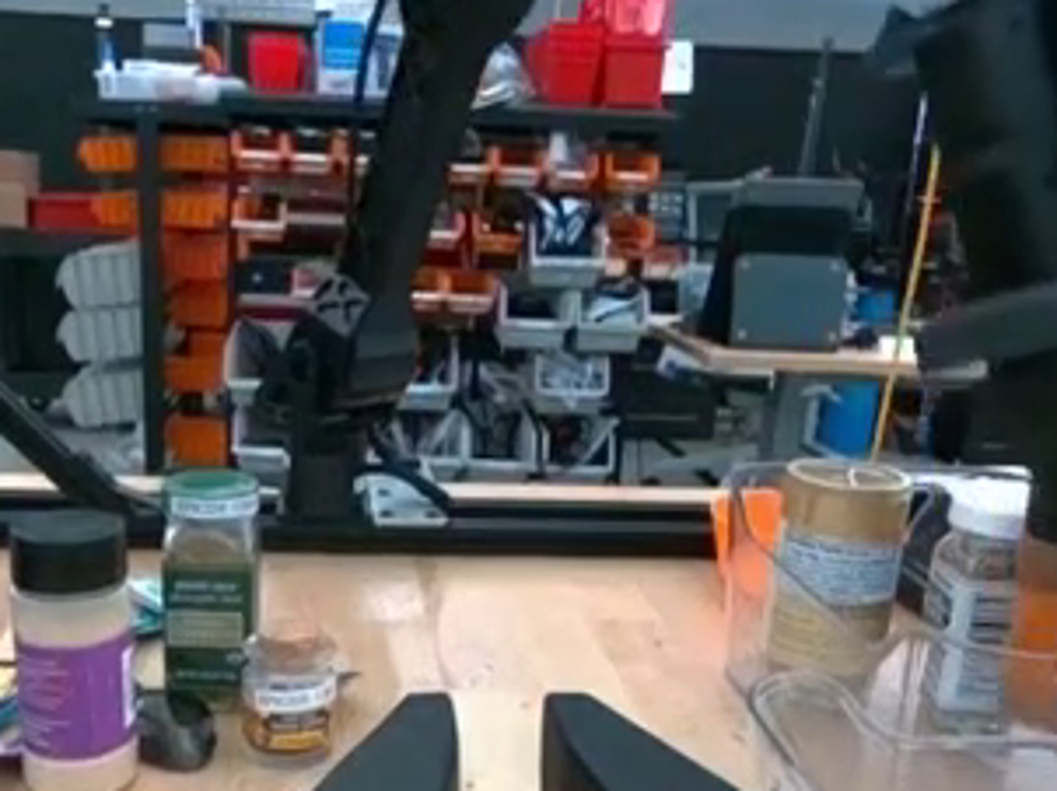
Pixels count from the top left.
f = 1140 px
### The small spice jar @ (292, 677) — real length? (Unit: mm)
57 mm.

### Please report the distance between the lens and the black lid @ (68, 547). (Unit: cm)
41.8 cm.

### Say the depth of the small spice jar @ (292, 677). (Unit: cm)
47.2 cm.

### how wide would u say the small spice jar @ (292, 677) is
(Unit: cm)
4.0 cm.

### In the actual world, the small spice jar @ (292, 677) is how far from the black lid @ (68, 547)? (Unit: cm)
10.9 cm.

